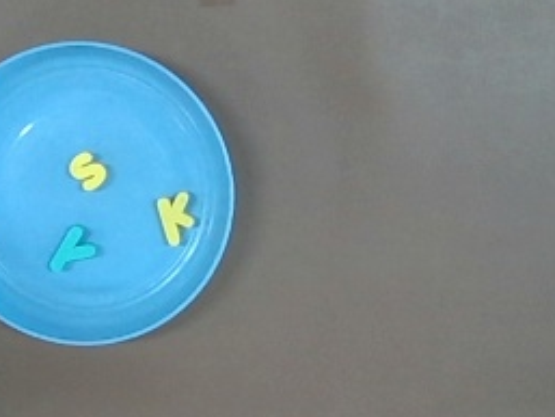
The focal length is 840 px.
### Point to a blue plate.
(7,184)

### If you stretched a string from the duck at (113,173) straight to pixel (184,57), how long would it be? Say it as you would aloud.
Duck not found.

